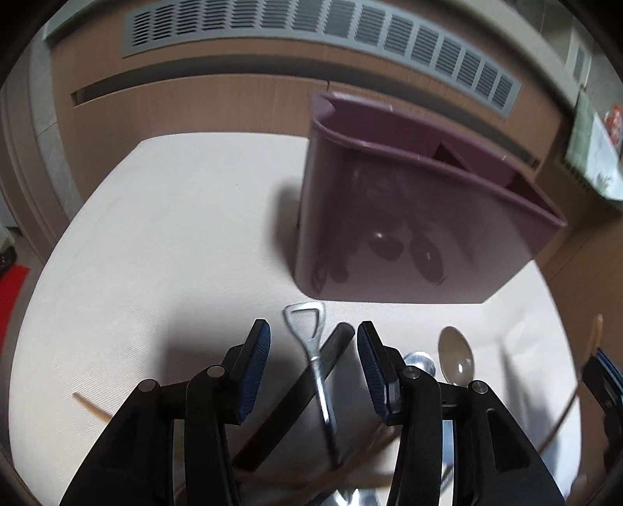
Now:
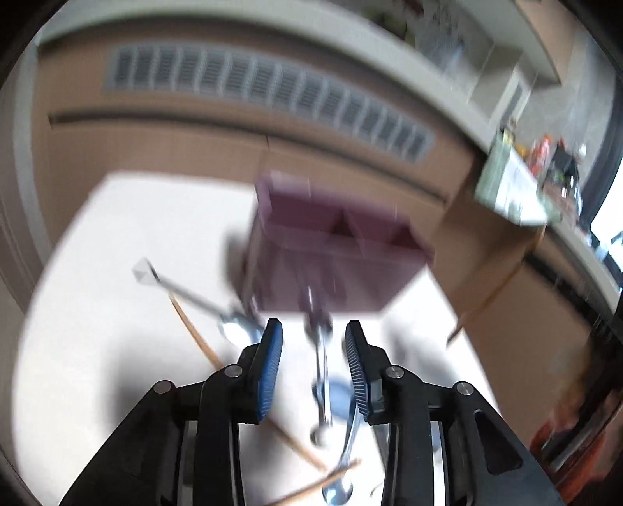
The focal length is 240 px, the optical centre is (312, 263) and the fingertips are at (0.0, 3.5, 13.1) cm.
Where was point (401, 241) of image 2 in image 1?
[519, 189]
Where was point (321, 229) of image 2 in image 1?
[416, 152]
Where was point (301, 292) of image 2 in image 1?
[385, 259]
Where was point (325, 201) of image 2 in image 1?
[414, 119]
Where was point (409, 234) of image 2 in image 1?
[527, 183]
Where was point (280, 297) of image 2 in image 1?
[351, 268]
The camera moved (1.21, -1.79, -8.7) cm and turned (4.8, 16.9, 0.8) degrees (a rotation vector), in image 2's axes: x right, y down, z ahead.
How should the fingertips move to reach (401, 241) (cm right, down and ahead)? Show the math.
In image 1: (519, 189)
Lens distortion: too large to triangulate
Depth ≈ 28.2 cm
Right of the camera ≈ 11.0 cm
Down from the camera ≈ -2.8 cm
Offset = (right, down, depth) − fingertips = (11.0, -2.8, 28.2) − (0.0, 3.5, 13.1) = (11.0, -6.3, 15.1) cm
Would the fingertips close on that exact spot? no
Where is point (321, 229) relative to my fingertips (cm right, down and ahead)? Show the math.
In image 1: (416, 152)
Lens distortion: too large to triangulate
Depth ≈ 26.0 cm
Right of the camera = (x − centre x) × depth ÷ focal length = (321 − 312) × 26.0 ÷ 240 = 1.0 cm
Down from the camera = (y − centre y) × depth ÷ focal length = (229 − 263) × 26.0 ÷ 240 = -3.7 cm
Offset = (right, down, depth) − fingertips = (1.0, -3.7, 26.0) − (0.0, 3.5, 13.1) = (1.0, -7.2, 12.9) cm
Would the fingertips close on that exact spot? no
